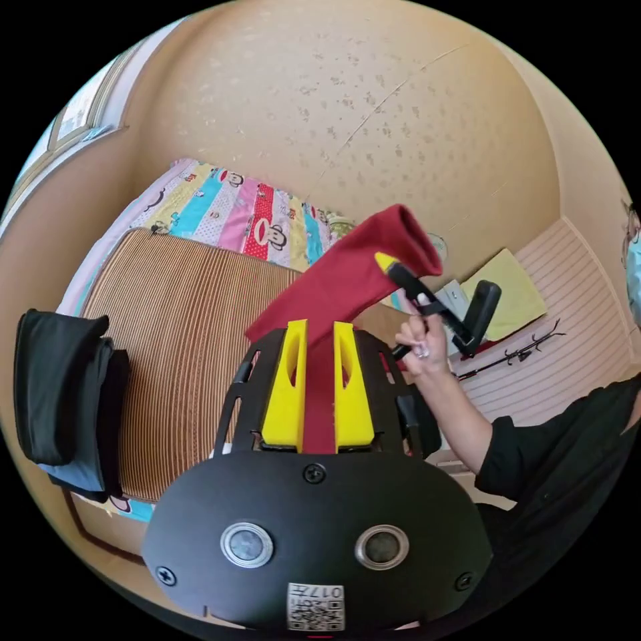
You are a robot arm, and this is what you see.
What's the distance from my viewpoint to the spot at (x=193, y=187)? ~63.4 centimeters
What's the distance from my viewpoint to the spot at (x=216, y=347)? ~45.1 centimeters
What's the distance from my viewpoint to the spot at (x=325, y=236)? ~105.9 centimeters
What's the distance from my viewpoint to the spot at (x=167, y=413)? ~30.8 centimeters
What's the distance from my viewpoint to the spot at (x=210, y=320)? ~47.1 centimeters
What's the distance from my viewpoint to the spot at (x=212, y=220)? ~62.9 centimeters
